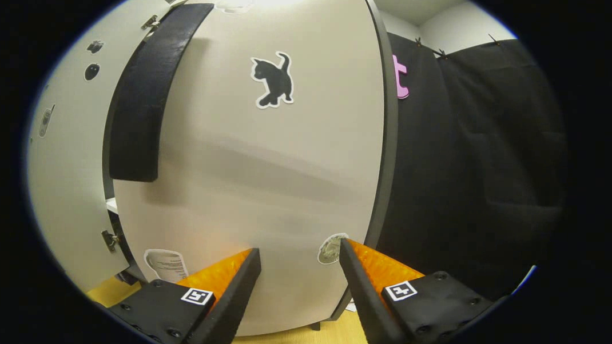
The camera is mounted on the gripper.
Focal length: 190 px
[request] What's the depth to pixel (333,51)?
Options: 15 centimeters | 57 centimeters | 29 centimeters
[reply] 15 centimeters
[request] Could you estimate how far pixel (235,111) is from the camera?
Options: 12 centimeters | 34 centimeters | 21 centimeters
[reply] 12 centimeters
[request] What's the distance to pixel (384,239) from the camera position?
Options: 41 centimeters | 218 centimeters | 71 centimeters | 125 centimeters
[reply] 71 centimeters
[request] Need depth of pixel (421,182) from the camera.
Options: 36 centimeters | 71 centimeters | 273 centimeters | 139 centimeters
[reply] 71 centimeters
